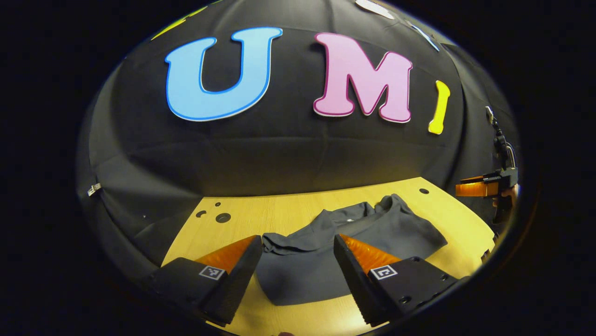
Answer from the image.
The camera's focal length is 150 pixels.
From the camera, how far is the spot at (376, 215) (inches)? It's 15.8 inches away.
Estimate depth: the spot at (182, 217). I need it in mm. Its depth is about 437 millimetres.
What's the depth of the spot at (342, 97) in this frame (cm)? It's about 32.1 centimetres away.
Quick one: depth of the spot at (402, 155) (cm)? About 47.6 centimetres from the camera.
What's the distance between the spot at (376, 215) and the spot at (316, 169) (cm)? ~25.6 centimetres
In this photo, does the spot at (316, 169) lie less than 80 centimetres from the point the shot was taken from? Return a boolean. true
